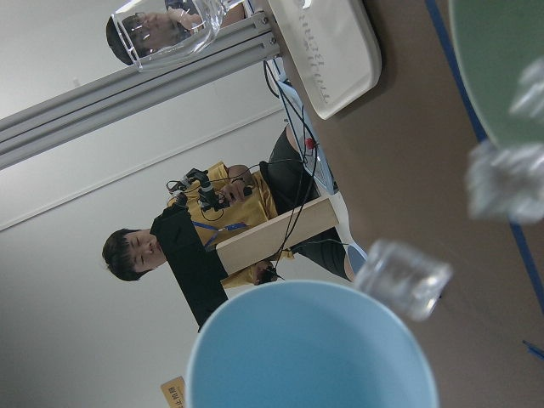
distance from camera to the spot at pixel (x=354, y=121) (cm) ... 45.6
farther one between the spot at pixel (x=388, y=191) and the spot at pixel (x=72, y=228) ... spot at pixel (x=72, y=228)
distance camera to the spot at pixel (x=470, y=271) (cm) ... 34.8
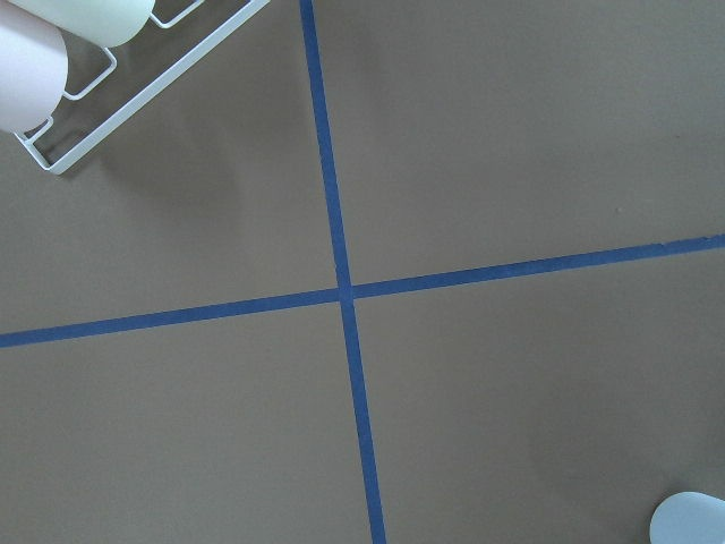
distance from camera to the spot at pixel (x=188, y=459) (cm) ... 38.7
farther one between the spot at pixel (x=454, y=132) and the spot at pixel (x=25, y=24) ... spot at pixel (x=454, y=132)
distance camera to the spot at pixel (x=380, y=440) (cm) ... 38.3
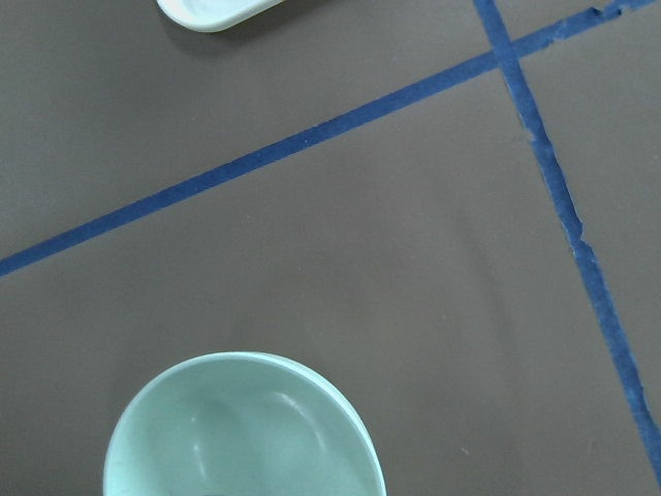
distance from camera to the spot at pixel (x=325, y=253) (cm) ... 26.9
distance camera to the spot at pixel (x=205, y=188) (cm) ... 28.0
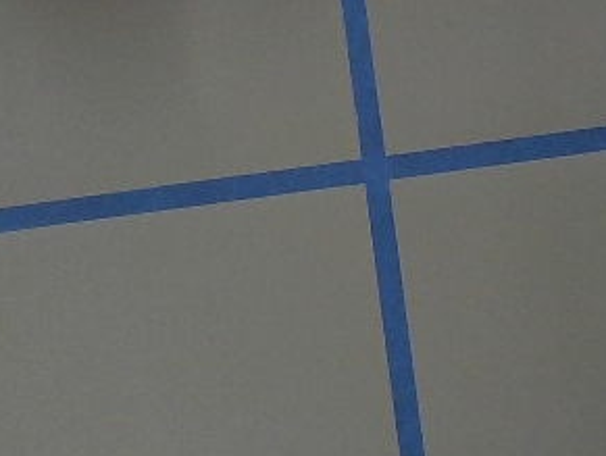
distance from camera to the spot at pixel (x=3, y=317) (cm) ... 42.3
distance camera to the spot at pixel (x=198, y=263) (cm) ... 40.9
